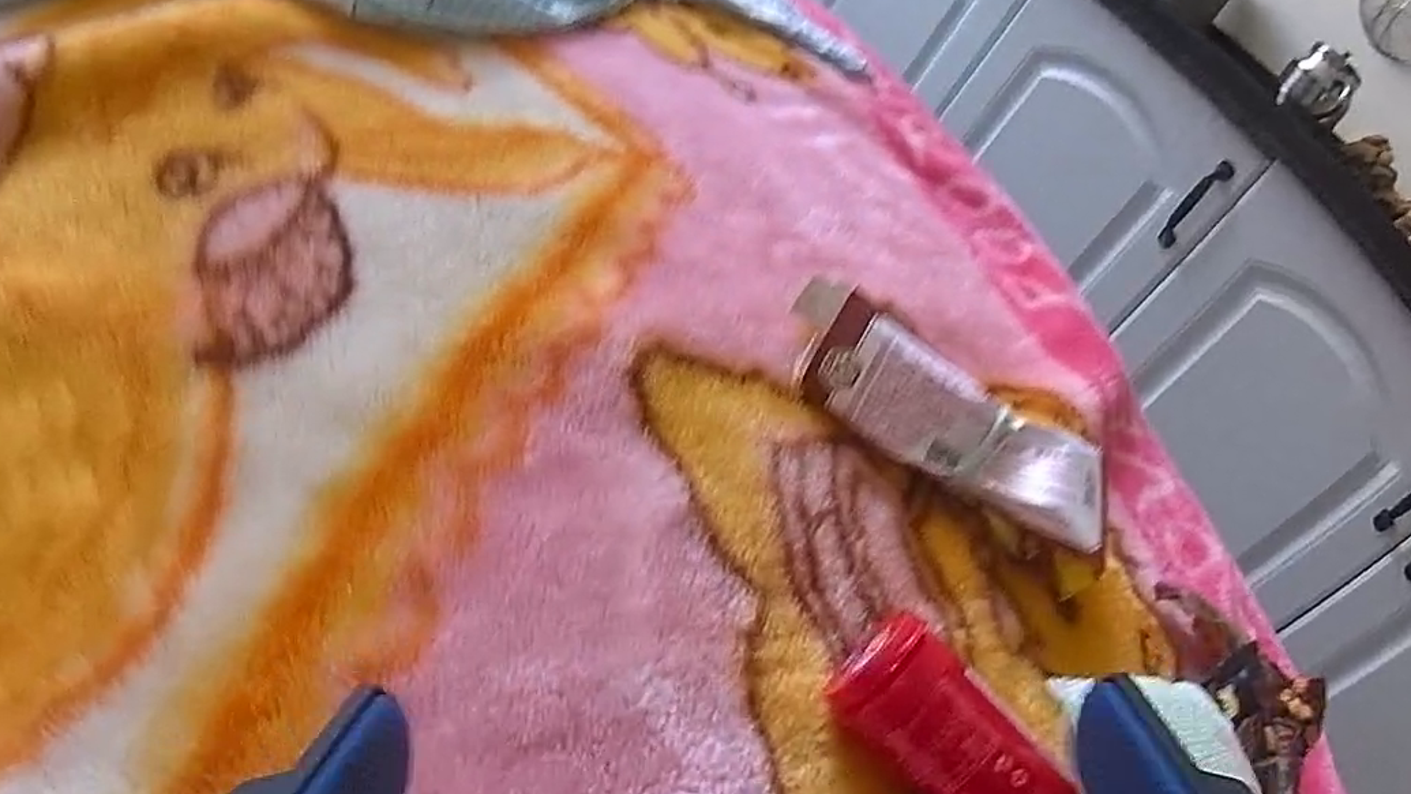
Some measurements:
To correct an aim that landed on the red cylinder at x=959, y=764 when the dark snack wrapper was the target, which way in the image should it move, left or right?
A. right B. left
A. right
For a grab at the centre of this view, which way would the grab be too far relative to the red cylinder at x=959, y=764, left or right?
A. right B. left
B. left
